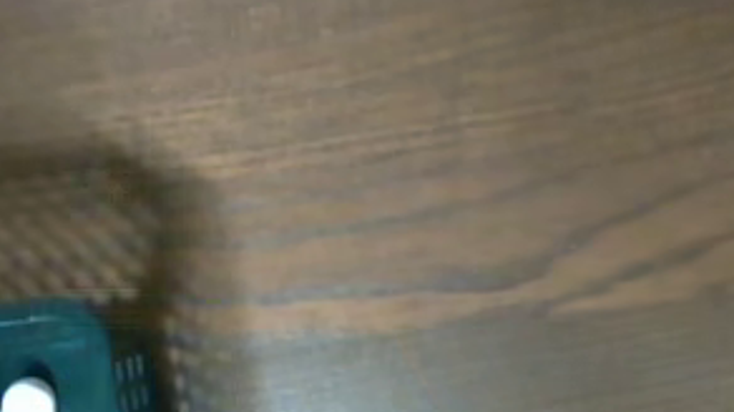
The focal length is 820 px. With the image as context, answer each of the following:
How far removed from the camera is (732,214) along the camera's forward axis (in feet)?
1.13

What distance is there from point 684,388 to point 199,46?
0.845 ft

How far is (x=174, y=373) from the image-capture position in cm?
35.6

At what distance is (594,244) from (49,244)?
9.42 inches

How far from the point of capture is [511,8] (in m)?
0.36

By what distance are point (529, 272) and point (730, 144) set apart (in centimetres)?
10.1

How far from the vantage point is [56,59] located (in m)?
0.37

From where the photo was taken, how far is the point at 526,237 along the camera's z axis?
0.35 meters

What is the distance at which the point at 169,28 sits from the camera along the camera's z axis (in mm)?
370

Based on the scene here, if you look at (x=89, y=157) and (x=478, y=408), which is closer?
(x=478, y=408)

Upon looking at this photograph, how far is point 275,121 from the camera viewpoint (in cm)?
36.3

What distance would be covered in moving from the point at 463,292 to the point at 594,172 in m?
0.08

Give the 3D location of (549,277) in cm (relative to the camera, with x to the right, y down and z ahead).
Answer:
(7.9, 3.1, 34.9)

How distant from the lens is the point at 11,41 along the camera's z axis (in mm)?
375

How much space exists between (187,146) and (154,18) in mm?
58

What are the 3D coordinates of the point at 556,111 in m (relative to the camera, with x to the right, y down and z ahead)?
(0.082, -0.040, 0.355)

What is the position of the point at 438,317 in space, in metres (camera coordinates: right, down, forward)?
(0.031, 0.049, 0.350)

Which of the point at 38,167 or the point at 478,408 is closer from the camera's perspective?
the point at 478,408

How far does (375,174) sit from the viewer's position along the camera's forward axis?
35.8cm

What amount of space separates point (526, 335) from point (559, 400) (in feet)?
0.10
